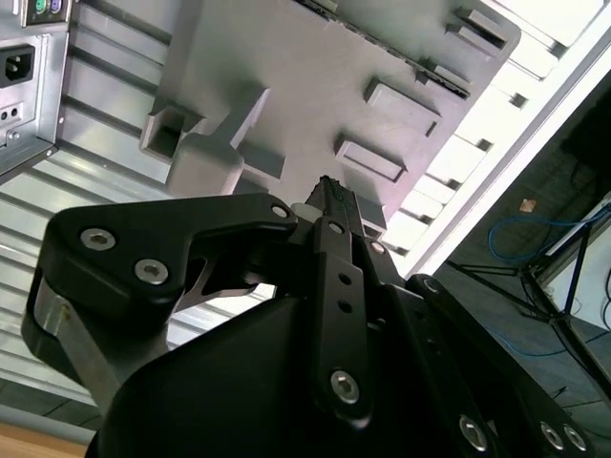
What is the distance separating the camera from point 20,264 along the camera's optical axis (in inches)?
15.41

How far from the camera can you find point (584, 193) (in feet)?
4.025

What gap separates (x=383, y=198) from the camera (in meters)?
0.326

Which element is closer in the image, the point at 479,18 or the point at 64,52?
the point at 479,18

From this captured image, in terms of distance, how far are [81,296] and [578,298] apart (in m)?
1.595

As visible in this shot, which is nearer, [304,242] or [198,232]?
[198,232]

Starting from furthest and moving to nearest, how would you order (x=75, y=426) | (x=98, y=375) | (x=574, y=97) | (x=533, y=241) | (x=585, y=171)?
(x=533, y=241), (x=585, y=171), (x=75, y=426), (x=574, y=97), (x=98, y=375)

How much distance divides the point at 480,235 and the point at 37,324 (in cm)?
141.7

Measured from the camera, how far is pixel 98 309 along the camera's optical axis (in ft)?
0.239

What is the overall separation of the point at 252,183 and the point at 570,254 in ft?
4.144

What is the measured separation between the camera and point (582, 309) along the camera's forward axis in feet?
4.351

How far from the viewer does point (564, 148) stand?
3.762ft

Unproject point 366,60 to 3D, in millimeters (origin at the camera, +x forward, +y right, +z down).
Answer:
(268, 44, -118)

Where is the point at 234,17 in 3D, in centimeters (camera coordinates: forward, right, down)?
(25.8, -4.8, -14.3)

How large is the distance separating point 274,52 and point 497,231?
126.8 centimetres

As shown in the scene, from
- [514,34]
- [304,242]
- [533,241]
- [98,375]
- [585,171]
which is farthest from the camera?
[533,241]

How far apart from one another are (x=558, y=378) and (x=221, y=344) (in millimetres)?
2167

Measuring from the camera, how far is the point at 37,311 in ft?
0.271

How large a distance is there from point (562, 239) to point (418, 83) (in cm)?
101.7

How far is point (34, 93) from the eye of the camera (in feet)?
0.917

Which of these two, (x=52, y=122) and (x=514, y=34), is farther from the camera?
(x=52, y=122)

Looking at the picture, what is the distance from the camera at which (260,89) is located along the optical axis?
0.279m

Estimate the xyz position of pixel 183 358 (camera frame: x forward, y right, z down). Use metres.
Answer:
(0.065, -0.021, 0.023)
